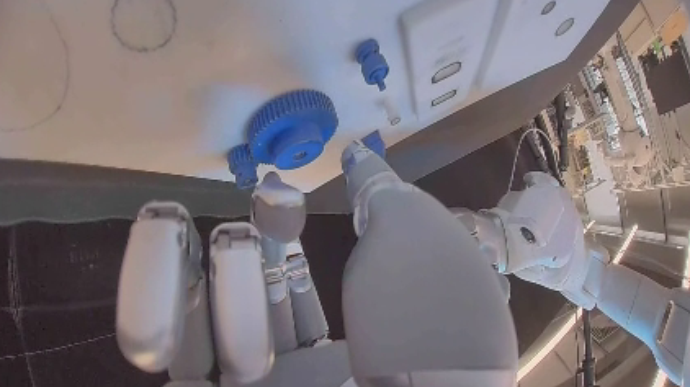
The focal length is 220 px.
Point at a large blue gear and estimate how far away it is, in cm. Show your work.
Location: (288, 133)
Edge pixels: (250, 142), (338, 117)
Span in pixels = sqrt((338 - 250)**2 + (142 - 117)**2) = 91 px
True span ~ 5.6 cm
Distance = focal length * true span / span in pixels = 220 * 5.6 / 91 = 13.5 cm
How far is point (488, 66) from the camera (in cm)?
13.7
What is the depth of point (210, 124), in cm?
11.0
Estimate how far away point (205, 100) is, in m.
0.09
